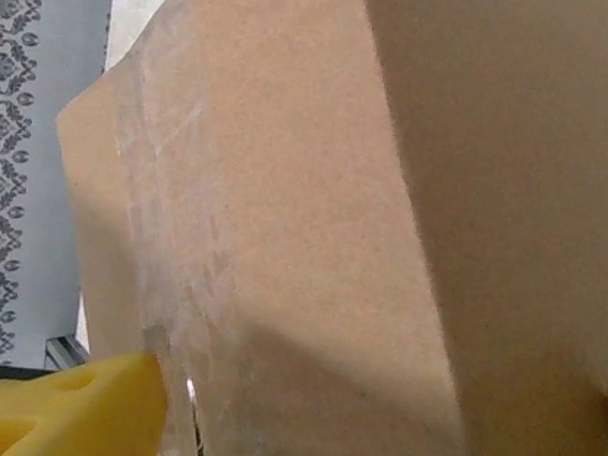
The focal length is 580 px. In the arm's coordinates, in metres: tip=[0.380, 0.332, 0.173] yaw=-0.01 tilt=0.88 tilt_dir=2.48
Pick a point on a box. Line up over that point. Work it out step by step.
Box: at (406, 172)
Where the gripper would land: (383, 380)
Error right in the image ≈ 0.015 m
Error up in the image ≈ 0.033 m
Image right, in the arm's axes = (cos(yaw), sin(yaw)) = (cos(-0.01), sin(-0.01)) = (1.000, -0.010)
Image up, in the arm's axes = (-sin(yaw), cos(yaw)) = (0.010, 1.000)
Move = error right * image right + error up * image up = 0.015 * (1.000, -0.010) + 0.033 * (0.010, 1.000) = (0.015, 0.033) m
Goal = tip + move = (0.380, 0.332) + (0.015, 0.033) = (0.395, 0.365) m
Length of the move = sqrt(0.015^2 + 0.033^2) = 0.036 m
Lined up already (within 0.02 m)? 0.036 >= 0.02, so no
